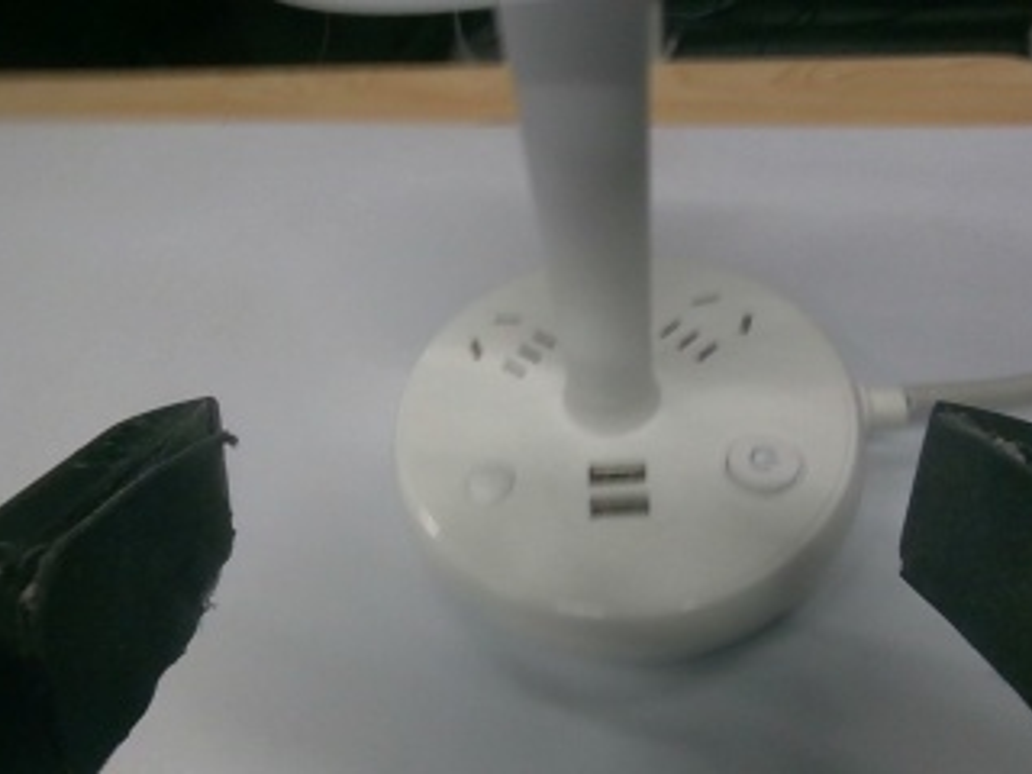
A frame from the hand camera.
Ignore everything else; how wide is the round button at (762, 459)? 1.6 centimeters
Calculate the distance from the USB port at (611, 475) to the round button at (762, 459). 3.5 centimeters
